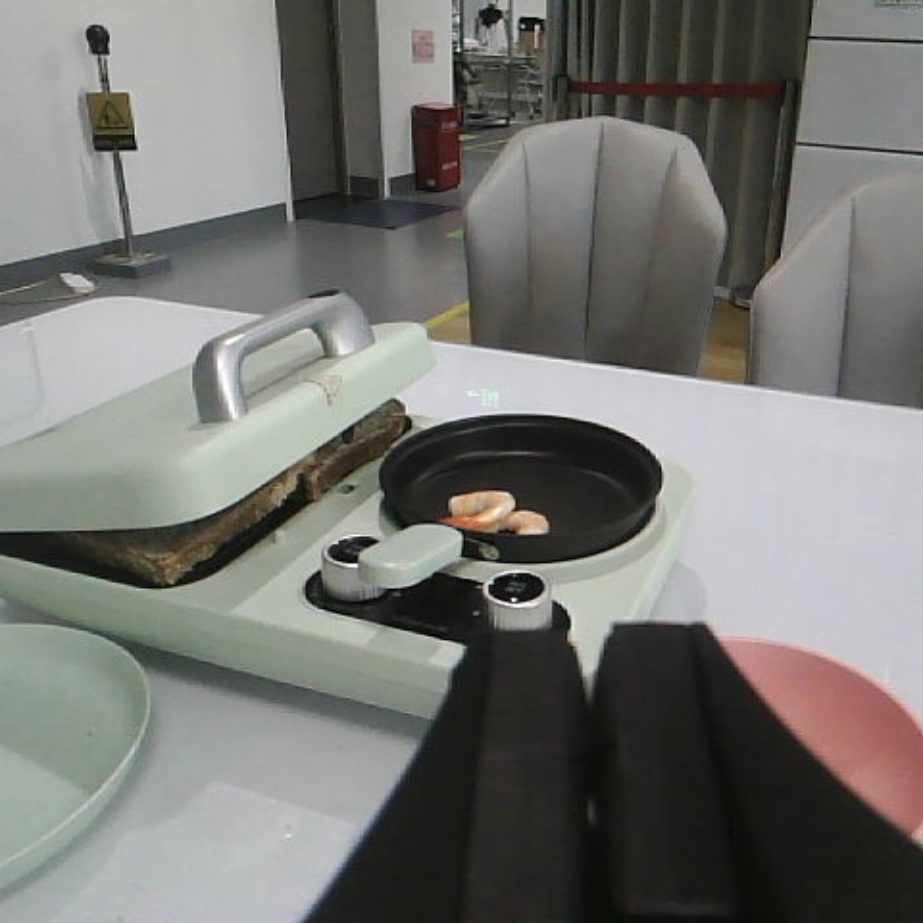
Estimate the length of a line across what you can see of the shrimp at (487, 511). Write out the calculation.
Physical span ~ 3.5 cm
Edge pixels: (450, 511), (510, 511)
Span in pixels = 510 - 450 = 60 px
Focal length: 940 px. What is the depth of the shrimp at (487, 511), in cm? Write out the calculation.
Depth = focal length * physical span / span in pixels = 940 * 3.5 / 60 = 54.8 cm
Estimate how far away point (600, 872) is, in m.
0.080
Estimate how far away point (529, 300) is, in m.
1.825
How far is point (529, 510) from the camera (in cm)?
54.8
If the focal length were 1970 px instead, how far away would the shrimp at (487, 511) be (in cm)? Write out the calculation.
Depth = focal length * physical span / span in pixels = 1970 * 3.5 / 60 = 114.9 cm
